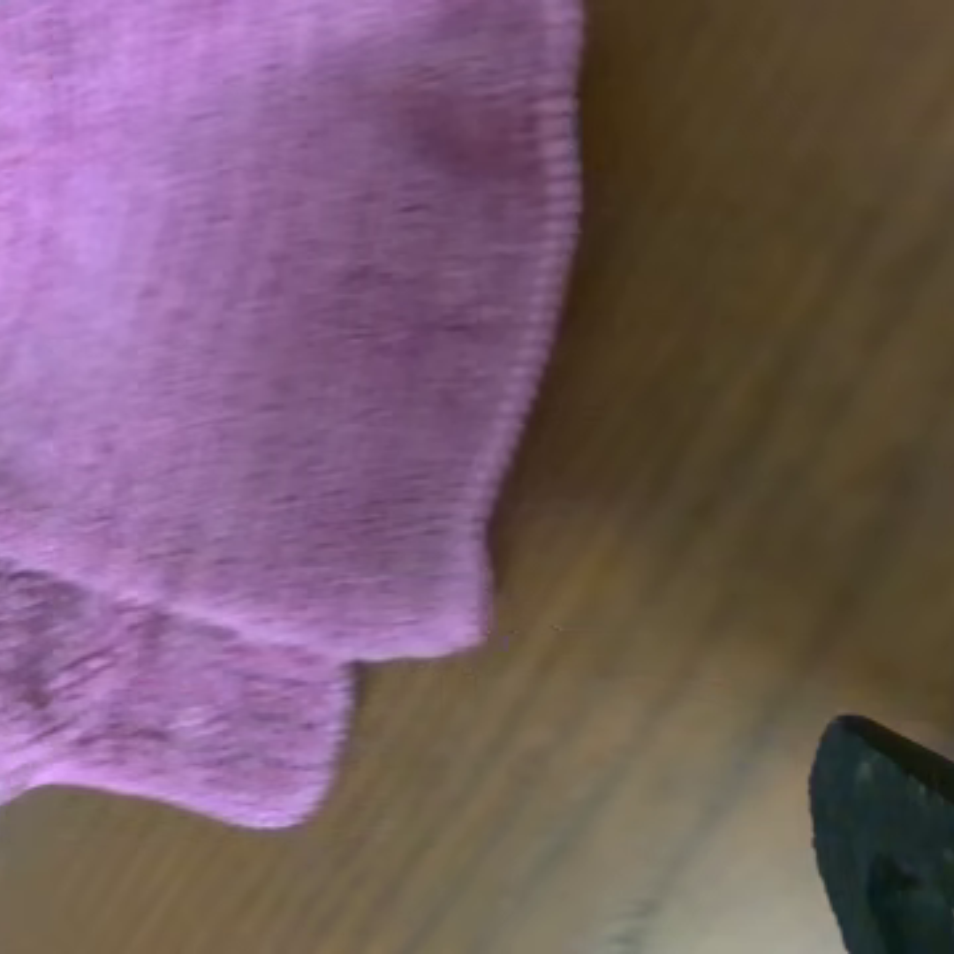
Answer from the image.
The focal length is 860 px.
Which way is the cloth located at (78,369) from the fingertips, left or right, and how far? Use m. 0.058 metres left or so.
would 0.041 metres of forward travel leave the gripper short of the cloth located at (78,369) yep
End effector frame, image vertical: up or down toward the cloth located at (78,369)? Up in the wrist-cam view.
